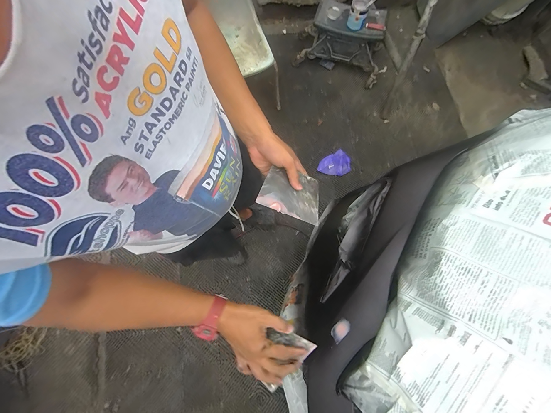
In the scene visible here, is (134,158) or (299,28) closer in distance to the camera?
(134,158)

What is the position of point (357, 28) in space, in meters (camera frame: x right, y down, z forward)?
(0.498, -1.077, 1.404)

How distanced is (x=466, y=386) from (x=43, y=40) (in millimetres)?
534

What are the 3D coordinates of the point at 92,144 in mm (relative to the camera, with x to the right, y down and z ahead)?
(-157, -53, 199)

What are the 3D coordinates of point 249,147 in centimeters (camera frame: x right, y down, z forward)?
(-5.0, -11.7, 45.6)

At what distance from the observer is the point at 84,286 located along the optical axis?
1.003 ft

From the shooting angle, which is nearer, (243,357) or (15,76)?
(15,76)

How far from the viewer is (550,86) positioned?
1.688 metres

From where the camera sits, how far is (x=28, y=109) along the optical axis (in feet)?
0.517

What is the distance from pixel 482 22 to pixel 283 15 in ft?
5.117

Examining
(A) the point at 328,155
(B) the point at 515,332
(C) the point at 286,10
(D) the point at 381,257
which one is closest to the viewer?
(B) the point at 515,332

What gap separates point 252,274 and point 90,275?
1112 millimetres

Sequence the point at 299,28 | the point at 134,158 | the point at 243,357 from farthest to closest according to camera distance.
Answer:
1. the point at 299,28
2. the point at 243,357
3. the point at 134,158

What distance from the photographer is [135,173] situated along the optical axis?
25.5 cm

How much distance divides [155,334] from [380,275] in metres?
1.259

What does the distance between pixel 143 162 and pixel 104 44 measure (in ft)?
0.374

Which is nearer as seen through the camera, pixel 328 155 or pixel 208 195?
pixel 208 195

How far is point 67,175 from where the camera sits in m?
0.194

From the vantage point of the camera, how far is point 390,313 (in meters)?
0.402

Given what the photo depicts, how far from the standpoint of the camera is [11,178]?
16.8cm

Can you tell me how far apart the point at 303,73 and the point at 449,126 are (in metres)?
1.103

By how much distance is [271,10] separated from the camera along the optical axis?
6.610 feet

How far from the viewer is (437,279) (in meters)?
0.362
